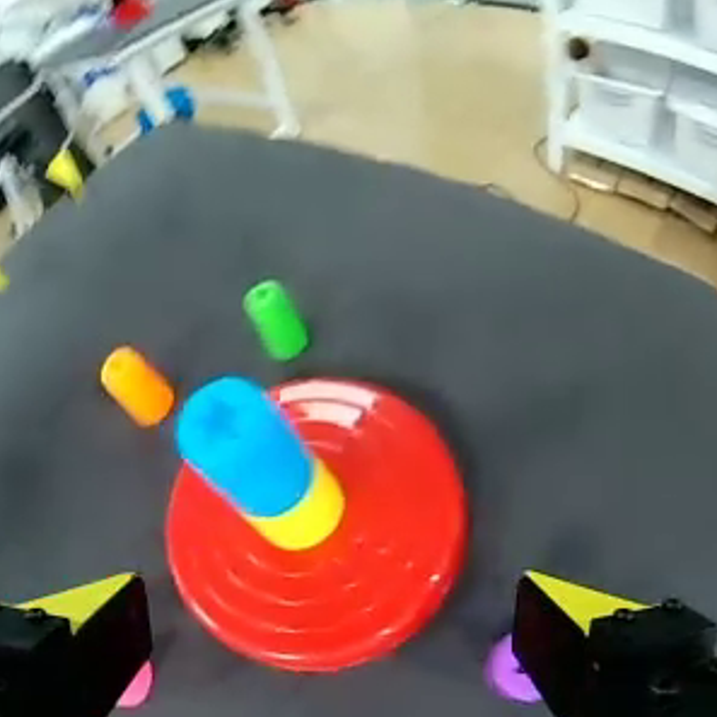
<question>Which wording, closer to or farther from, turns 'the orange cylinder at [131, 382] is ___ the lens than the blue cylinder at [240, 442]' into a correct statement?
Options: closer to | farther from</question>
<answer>farther from</answer>
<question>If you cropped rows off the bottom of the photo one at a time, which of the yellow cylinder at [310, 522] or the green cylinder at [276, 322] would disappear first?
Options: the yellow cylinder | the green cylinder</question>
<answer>the yellow cylinder</answer>
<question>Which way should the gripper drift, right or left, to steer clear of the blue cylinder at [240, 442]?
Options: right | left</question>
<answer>right</answer>
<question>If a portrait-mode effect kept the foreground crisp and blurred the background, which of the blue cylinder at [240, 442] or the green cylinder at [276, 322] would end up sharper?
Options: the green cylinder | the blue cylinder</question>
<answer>the blue cylinder</answer>
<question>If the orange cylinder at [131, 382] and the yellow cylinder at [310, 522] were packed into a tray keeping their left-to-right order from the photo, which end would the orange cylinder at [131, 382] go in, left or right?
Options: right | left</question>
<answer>left</answer>
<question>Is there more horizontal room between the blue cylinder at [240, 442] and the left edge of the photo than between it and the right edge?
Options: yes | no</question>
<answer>no</answer>
